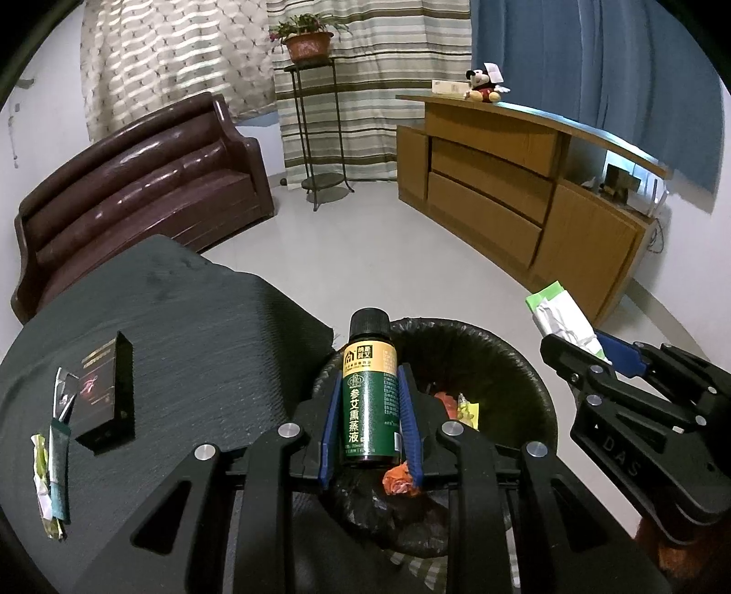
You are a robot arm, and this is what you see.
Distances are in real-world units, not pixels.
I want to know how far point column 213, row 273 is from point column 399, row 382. 28.5 centimetres.
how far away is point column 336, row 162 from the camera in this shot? 172.5 centimetres.
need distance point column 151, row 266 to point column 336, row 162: 169.3 centimetres.
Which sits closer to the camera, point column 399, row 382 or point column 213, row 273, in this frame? Point column 399, row 382.
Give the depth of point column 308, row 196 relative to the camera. 173.9 centimetres.
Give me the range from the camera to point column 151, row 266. 31.4 centimetres.
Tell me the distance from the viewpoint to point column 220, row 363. 16.2 centimetres.
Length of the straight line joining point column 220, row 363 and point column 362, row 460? 12.3 centimetres.
